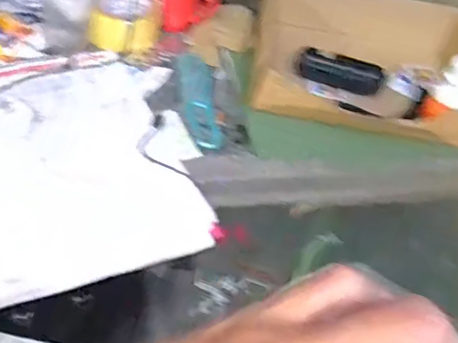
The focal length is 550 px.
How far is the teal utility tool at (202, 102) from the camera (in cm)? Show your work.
Opposite edges: (190, 52), (205, 149)
Real span across the line of sight ≈ 12.0 cm
Span in pixels = √((205 − 190)² + (149 − 52)²) = 98 px
Distance = focal length × real span ÷ span in pixels = 550 × 12.0 ÷ 98 = 67.3 cm
